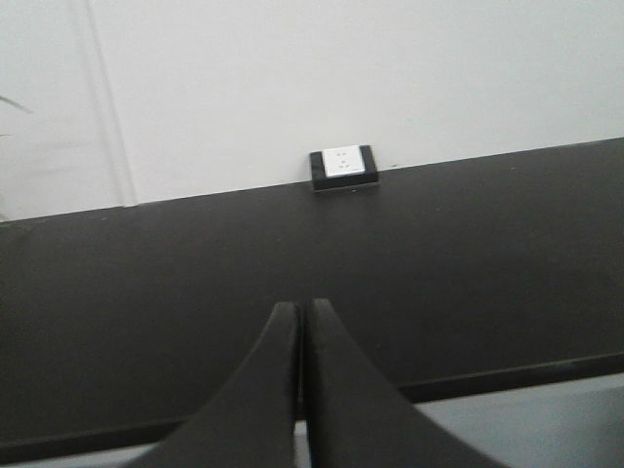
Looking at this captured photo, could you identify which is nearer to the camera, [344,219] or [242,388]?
[242,388]

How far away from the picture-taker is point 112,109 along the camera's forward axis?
1.057 m

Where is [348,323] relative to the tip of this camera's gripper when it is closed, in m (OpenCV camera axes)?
(0.053, 0.096, 0.430)

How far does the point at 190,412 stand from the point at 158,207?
2.230 ft

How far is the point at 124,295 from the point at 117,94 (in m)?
0.543

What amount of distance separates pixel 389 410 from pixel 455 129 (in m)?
1.145

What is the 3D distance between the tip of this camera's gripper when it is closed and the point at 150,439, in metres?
0.396

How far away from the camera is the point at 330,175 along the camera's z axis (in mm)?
1066

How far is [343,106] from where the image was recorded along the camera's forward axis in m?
1.100

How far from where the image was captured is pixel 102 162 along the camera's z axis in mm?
1095

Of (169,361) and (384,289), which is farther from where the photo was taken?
(384,289)

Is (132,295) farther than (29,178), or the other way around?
(29,178)

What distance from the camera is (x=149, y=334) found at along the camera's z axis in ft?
1.907

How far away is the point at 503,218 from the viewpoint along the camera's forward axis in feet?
2.576

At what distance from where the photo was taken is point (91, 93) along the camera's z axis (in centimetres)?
104.0

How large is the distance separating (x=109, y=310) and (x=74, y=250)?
275mm

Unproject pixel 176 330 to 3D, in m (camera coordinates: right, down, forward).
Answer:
(-0.150, 0.141, 0.584)

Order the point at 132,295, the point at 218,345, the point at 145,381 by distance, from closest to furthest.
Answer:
the point at 145,381 → the point at 218,345 → the point at 132,295

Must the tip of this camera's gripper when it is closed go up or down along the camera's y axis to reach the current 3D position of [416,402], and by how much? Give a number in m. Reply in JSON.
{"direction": "down", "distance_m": 0.147}

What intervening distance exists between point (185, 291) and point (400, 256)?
0.308 meters

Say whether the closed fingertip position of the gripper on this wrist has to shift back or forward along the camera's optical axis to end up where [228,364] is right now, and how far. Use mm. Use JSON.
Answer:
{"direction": "forward", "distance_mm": 387}

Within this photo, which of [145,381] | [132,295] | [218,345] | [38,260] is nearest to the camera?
[145,381]

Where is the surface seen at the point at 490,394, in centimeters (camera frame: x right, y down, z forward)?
(17.3, 16.6, 44.5)

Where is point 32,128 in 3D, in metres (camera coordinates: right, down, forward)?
(-0.583, -0.183, 1.056)

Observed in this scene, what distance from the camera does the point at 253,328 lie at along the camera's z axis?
566 millimetres

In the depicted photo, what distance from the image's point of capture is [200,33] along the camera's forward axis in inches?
40.06

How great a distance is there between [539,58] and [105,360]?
106.2 cm
